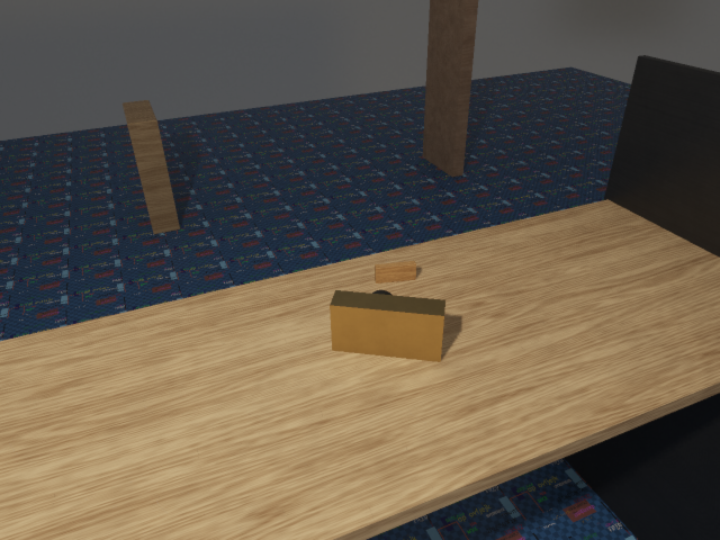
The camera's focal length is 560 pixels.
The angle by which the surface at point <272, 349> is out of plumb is 90°.
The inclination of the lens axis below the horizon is 32°.
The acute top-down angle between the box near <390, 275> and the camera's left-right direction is 9°.
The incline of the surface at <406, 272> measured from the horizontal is 90°.
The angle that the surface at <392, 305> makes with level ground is 1°.
